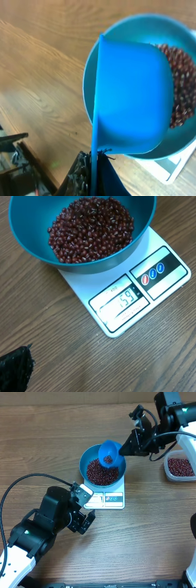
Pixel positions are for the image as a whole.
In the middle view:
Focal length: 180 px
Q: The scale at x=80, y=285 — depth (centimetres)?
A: 25.9 centimetres
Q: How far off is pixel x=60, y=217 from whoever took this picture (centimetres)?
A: 26.5 centimetres
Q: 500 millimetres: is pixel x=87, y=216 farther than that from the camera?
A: no
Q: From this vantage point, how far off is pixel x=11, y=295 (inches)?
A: 11.5 inches
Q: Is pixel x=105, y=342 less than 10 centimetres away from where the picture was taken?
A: no
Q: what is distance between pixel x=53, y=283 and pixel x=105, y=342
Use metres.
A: 0.123 metres
